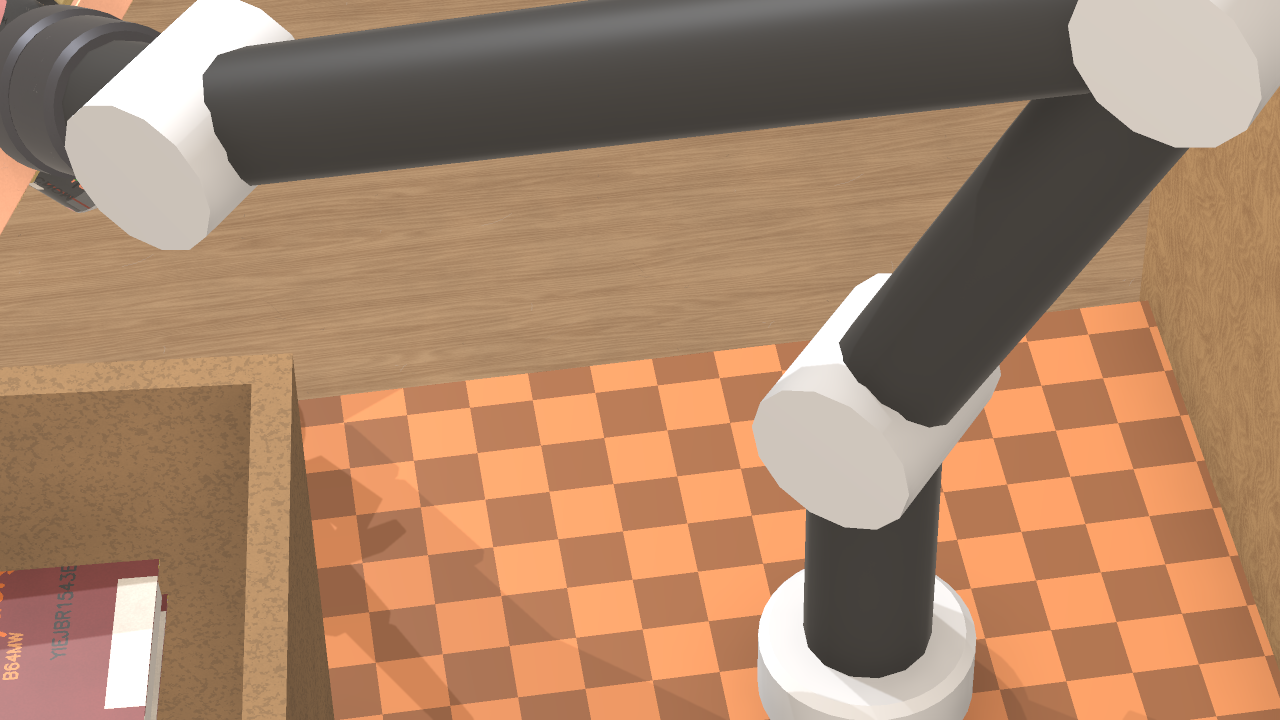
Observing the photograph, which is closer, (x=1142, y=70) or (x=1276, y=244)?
(x=1142, y=70)

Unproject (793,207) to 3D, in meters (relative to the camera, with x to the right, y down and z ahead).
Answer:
(0.112, -0.111, 2.731)

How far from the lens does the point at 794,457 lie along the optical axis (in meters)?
1.34

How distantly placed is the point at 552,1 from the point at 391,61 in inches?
64.33

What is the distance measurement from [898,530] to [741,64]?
236 millimetres

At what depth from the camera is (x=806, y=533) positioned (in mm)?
1403

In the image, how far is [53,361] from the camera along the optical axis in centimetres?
263.0

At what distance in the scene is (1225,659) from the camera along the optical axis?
1.47m

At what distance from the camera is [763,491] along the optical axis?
5.058 ft

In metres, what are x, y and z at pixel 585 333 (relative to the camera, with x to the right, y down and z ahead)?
(-0.038, -0.019, 2.642)

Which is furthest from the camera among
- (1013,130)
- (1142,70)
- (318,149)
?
(318,149)

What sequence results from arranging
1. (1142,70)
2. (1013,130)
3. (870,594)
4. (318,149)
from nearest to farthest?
(1142,70)
(1013,130)
(318,149)
(870,594)

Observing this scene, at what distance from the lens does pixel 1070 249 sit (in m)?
1.22

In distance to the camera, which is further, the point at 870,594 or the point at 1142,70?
the point at 870,594

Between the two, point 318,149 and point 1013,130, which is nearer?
point 1013,130

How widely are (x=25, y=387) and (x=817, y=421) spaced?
276mm

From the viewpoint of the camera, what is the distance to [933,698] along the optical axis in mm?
1421

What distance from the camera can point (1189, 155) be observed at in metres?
1.52

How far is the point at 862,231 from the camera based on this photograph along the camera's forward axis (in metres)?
2.71

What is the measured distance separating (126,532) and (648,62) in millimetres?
268

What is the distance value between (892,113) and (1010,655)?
0.34 meters

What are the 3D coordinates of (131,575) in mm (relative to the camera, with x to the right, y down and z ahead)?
(-177, 75, 1303)

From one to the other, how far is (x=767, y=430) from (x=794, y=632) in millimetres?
130
